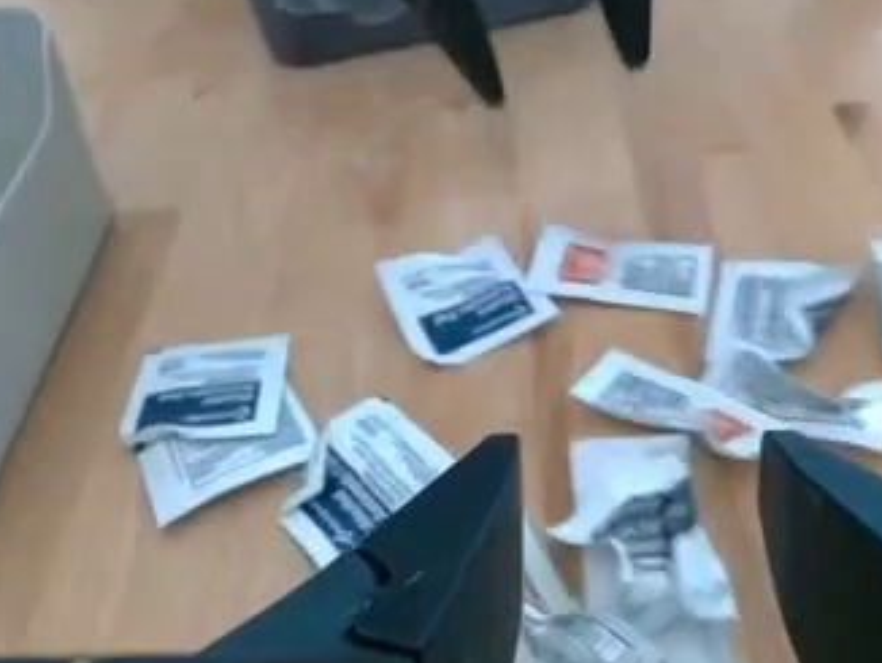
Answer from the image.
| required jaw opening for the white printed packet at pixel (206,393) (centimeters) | 5.0 |
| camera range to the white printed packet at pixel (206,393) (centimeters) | 28.2 |
